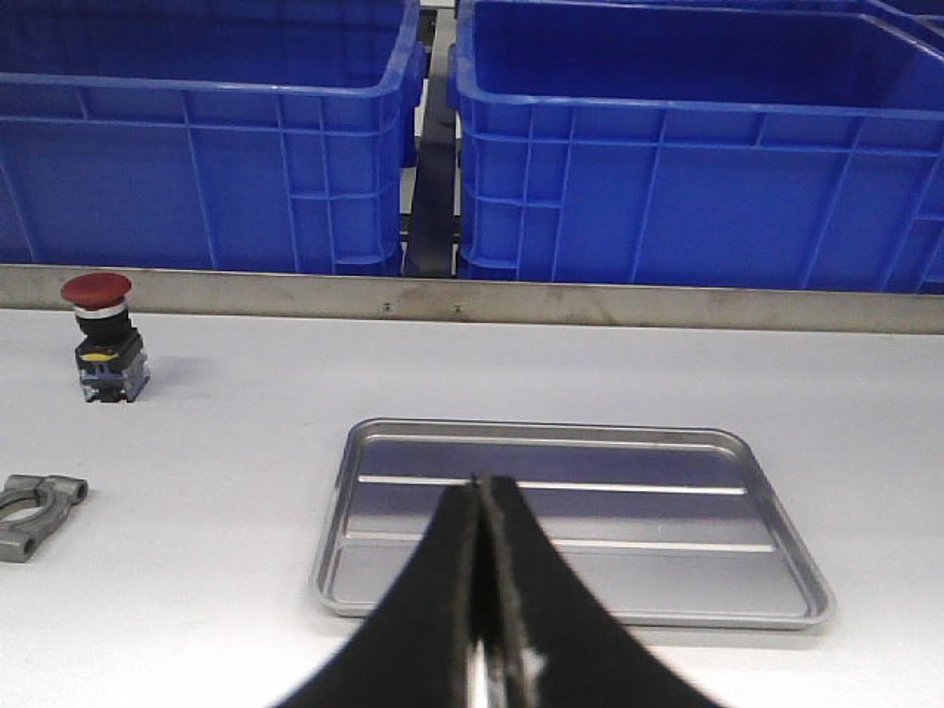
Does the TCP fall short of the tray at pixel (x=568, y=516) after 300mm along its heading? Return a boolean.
False

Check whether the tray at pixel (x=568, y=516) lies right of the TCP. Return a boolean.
True

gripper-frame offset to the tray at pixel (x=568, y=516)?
Right by 49mm, down by 153mm and forward by 229mm

